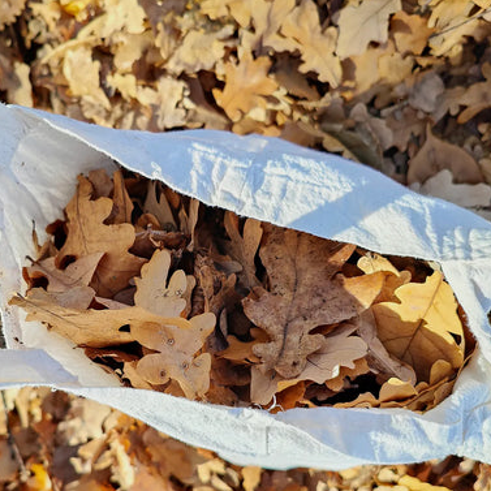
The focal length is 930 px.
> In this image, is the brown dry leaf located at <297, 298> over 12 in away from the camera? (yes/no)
yes
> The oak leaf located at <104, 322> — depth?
25.2 in
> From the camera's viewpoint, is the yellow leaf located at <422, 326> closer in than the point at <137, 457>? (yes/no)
yes
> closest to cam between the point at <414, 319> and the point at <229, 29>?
the point at <414, 319>
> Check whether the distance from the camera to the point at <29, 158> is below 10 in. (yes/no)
no
